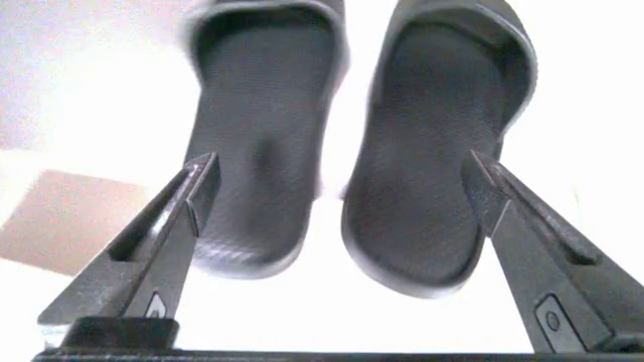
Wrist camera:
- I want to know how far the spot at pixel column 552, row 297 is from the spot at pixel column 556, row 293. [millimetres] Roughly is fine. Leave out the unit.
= 2
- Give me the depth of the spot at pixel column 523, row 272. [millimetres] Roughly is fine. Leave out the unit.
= 90
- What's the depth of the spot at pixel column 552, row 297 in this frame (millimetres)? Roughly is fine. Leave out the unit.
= 79
